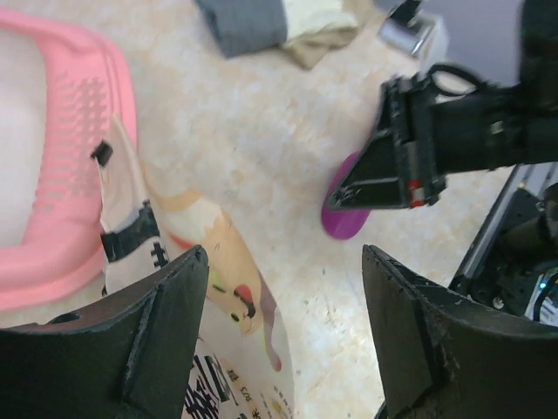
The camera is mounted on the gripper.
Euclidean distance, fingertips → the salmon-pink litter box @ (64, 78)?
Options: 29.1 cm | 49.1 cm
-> 29.1 cm
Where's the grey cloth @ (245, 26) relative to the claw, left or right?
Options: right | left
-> left
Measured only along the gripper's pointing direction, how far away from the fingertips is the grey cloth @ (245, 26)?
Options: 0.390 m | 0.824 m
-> 0.390 m
